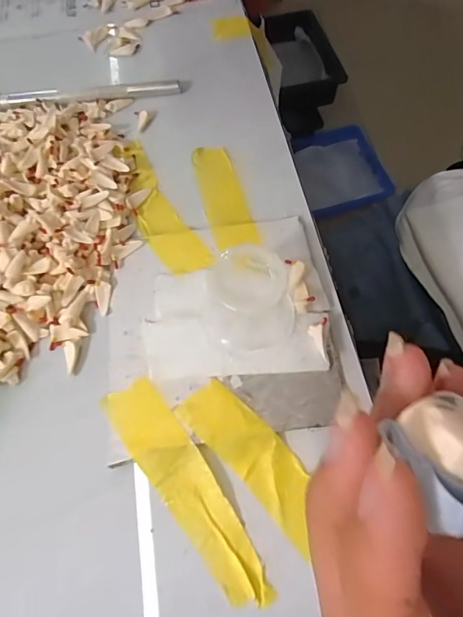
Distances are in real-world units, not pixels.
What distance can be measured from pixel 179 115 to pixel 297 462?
18.6cm

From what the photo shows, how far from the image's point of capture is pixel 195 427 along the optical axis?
6.64 inches

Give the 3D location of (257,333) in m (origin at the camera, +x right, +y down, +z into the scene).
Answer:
(0.010, 0.009, 0.176)

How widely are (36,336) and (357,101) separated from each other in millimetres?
1309

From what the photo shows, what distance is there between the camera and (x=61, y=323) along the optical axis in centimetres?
18.5

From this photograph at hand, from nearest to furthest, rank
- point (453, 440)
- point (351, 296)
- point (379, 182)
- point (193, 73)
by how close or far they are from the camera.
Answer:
1. point (453, 440)
2. point (193, 73)
3. point (351, 296)
4. point (379, 182)

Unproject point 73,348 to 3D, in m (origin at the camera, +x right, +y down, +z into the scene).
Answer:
(-0.065, 0.015, 0.182)

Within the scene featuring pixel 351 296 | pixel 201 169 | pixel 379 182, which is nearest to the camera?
pixel 201 169

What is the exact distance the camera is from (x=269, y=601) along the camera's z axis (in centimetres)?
15.2

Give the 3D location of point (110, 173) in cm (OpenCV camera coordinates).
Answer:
(-6.0, -6.7, 20.8)

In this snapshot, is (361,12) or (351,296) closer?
(351,296)

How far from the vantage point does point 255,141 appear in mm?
228

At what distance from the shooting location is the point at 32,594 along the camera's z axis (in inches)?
6.22

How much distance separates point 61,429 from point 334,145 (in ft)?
3.598

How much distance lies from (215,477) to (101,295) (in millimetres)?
87

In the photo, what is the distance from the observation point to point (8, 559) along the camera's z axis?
16.3 centimetres

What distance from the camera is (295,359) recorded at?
0.577ft

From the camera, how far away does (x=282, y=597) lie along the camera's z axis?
15.3 centimetres

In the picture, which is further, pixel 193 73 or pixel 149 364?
pixel 193 73

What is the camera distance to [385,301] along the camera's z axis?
0.335 metres

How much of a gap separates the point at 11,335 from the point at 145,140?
0.394ft

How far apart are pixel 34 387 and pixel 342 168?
3.508ft
